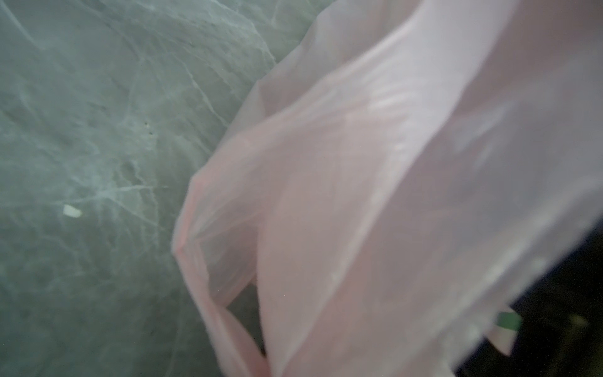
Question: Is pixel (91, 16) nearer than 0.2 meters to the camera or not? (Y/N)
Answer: Y

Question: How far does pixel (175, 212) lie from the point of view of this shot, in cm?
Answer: 9.2 centimeters

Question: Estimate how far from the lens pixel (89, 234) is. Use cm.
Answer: 8.0 centimeters

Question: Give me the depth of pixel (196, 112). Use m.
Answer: 0.105 meters

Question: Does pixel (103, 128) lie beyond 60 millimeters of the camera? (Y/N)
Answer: Y

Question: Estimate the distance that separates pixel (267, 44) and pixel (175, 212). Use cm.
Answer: 10.6 centimeters

